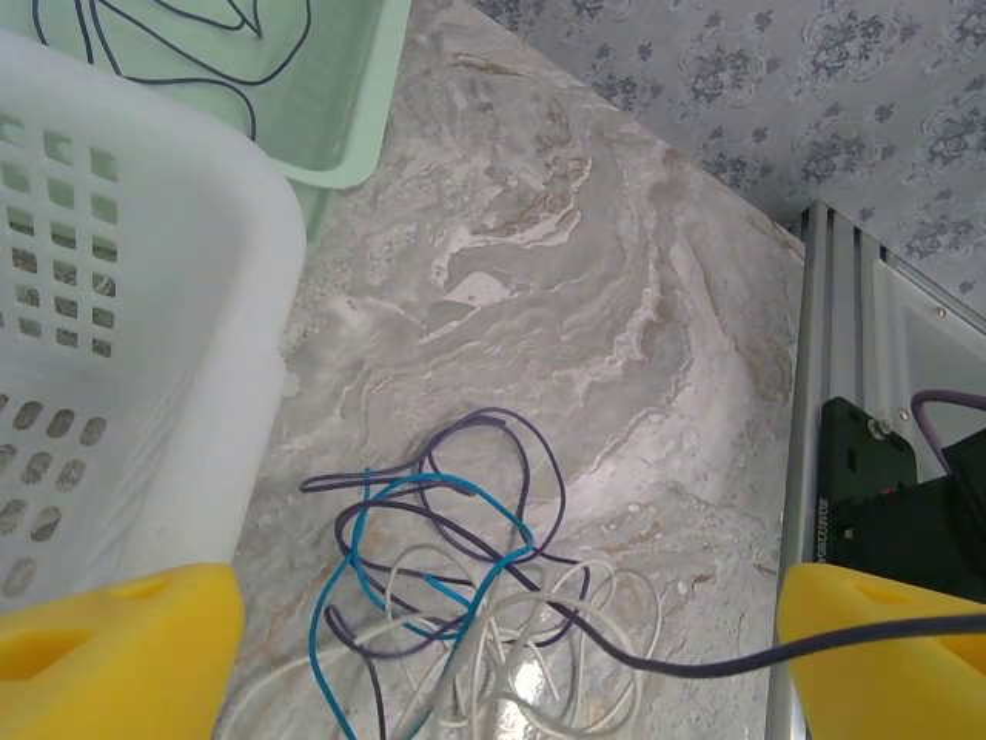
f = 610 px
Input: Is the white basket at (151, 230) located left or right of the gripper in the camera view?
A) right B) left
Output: B) left
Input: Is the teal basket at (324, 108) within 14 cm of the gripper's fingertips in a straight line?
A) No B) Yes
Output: A) No
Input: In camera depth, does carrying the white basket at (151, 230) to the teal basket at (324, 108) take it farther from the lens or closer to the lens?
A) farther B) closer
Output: A) farther
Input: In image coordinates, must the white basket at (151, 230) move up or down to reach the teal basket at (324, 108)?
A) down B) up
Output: B) up
